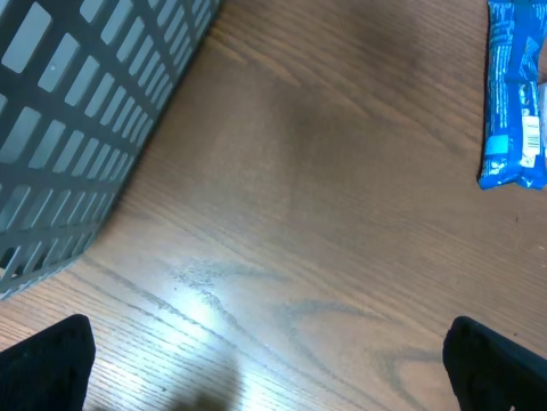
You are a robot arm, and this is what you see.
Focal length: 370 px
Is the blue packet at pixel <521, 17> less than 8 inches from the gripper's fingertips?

No.

